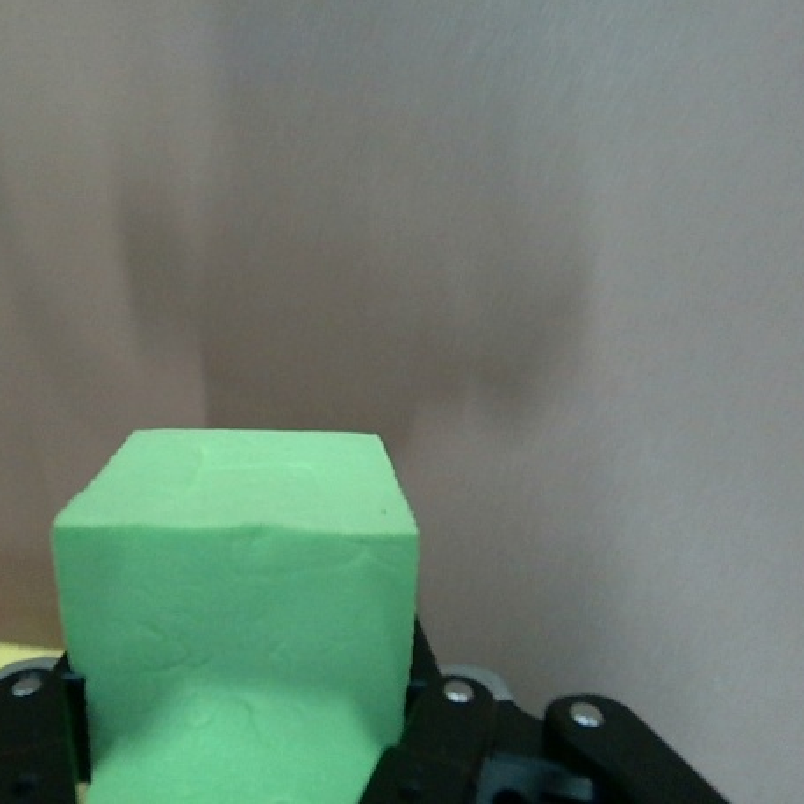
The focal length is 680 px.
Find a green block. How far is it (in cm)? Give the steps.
Location: (236, 566)
Endpoints: (62, 617), (413, 617)
Span in pixels = 413 - 62 = 351 px
Actual span ≈ 5.7 cm
Depth = focal length × actual span / span in pixels = 680 × 5.7 / 351 = 11.0 cm
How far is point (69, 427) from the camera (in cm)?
25.9
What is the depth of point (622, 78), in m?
0.183
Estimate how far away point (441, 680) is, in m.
0.119
